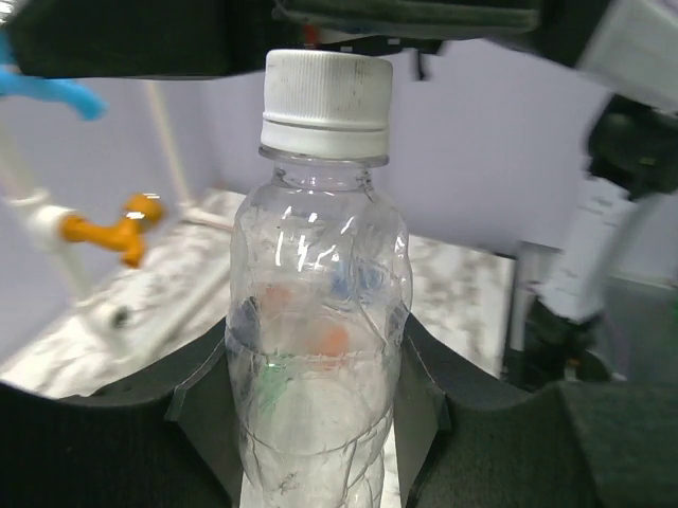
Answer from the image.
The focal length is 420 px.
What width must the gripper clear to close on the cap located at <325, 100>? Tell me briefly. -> The cap located at <325, 100>: about 1.1 in.
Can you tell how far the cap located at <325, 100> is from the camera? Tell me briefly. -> Depth: 3.4 in.
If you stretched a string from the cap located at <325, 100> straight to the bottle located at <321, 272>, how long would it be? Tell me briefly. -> 1.4 in
